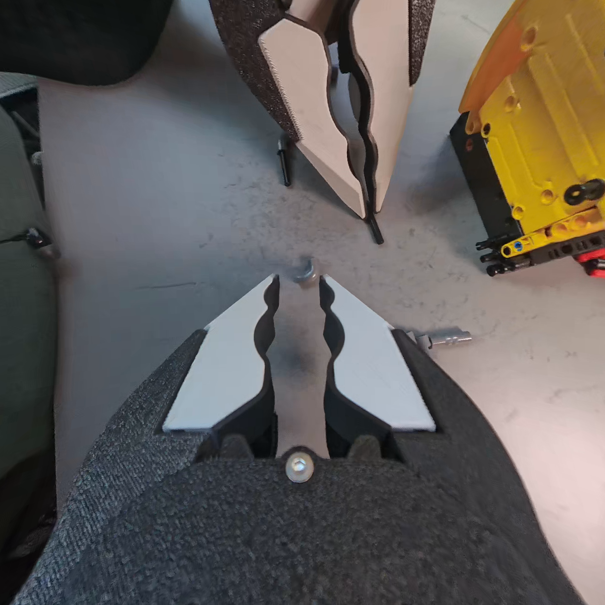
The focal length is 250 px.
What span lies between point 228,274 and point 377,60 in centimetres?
13.8

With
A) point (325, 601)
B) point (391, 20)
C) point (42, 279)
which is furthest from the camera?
point (42, 279)

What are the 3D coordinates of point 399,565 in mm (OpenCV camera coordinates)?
(15, 41, 40)

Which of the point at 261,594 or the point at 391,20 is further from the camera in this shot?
the point at 391,20

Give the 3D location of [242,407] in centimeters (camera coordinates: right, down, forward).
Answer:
(-1.6, 2.8, 6.7)

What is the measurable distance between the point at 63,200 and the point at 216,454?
0.23 meters

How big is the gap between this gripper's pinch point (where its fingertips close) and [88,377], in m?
0.16

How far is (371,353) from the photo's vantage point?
8.4 cm

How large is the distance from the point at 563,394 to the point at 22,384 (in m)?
0.33

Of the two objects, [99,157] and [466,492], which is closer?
[466,492]

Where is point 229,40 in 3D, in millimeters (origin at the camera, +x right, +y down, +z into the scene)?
(-30, -108, 105)

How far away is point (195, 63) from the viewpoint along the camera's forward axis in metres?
0.19

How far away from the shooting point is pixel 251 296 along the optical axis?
113 mm

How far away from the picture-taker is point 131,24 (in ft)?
0.60

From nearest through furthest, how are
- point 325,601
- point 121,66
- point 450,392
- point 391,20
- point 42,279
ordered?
1. point 325,601
2. point 450,392
3. point 391,20
4. point 42,279
5. point 121,66

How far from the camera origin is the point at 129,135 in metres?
0.19

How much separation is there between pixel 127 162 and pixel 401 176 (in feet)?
0.65

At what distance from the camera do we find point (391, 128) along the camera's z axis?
13.2cm

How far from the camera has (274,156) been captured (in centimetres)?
18.3

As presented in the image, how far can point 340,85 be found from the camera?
0.607 ft

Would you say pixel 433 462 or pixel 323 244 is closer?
pixel 433 462

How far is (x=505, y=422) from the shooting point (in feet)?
0.51

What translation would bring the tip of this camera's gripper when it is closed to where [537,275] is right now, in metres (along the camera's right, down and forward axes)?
(0.151, -0.003, 0.011)

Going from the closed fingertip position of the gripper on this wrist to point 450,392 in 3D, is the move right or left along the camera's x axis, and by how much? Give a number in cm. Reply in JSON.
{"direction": "right", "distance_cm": 4.2}

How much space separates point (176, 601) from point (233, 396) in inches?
1.47

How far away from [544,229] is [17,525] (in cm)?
36.4

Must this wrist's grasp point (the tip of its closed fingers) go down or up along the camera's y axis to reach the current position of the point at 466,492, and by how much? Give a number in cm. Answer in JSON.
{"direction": "down", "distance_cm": 5.3}
